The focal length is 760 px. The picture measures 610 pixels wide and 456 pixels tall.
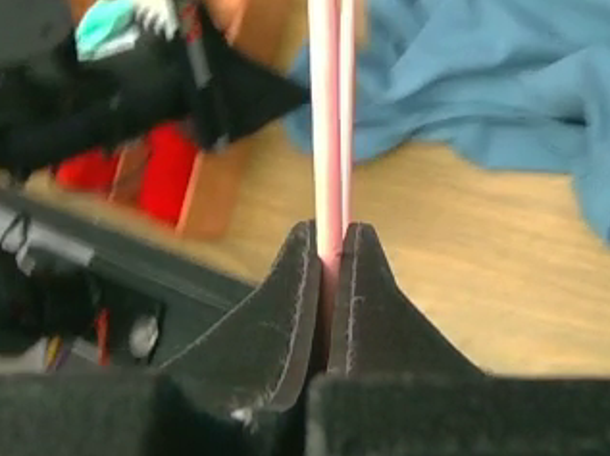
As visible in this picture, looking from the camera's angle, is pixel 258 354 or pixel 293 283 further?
pixel 293 283

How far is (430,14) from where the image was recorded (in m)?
0.488

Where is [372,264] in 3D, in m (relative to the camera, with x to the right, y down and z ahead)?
(0.011, 0.006, 0.119)

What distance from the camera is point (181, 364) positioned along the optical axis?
0.280 ft

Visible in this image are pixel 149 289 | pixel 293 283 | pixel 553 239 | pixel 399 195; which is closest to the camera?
pixel 293 283

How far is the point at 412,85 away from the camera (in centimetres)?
48.3

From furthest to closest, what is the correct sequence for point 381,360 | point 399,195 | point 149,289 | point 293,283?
point 149,289, point 399,195, point 293,283, point 381,360

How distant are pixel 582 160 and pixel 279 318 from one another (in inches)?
14.85

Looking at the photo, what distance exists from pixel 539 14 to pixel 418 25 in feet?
0.273

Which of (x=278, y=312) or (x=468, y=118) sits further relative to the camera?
(x=468, y=118)

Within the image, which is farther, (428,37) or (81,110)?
(428,37)

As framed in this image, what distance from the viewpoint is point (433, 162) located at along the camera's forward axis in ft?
1.727

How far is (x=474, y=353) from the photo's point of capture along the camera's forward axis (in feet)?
1.662

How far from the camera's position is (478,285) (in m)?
0.505

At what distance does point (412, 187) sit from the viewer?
1.759ft

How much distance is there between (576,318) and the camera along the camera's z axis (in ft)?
1.528

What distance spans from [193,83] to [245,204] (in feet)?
0.600

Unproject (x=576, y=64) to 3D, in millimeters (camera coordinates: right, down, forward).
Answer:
(149, -89, 397)

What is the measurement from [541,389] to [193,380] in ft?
0.164

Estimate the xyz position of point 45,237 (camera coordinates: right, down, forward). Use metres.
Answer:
(-0.260, 0.008, 0.789)

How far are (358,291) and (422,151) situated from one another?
43.7cm

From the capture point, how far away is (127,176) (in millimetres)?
652
